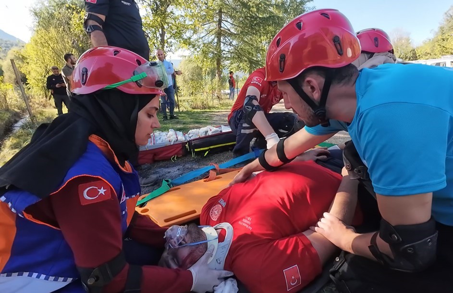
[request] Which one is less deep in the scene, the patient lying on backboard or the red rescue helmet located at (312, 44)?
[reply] The red rescue helmet.
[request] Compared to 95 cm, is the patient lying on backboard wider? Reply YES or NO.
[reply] NO.
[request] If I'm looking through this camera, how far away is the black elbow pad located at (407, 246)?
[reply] 86.3 cm.
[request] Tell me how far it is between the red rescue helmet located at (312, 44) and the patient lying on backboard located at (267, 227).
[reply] 60.2 cm.
